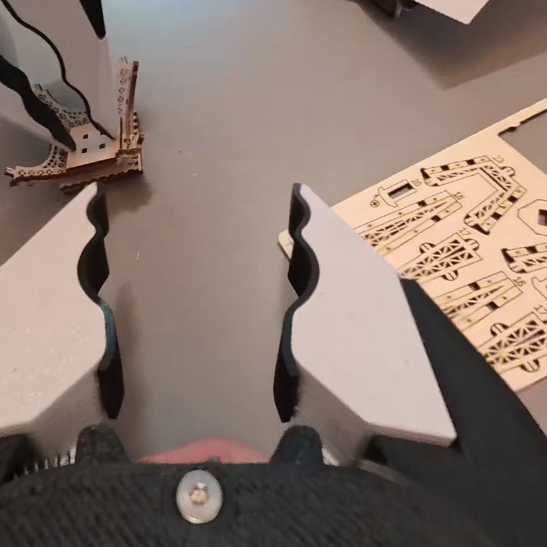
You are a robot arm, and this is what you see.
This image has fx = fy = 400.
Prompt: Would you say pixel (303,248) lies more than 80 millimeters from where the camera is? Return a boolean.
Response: true

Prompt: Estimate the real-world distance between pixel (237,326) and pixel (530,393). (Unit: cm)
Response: 10

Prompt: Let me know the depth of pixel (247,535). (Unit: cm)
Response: 5

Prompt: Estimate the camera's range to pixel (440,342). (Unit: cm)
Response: 8

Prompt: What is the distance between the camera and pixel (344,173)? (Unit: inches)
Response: 8

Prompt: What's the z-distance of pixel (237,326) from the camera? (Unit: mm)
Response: 171

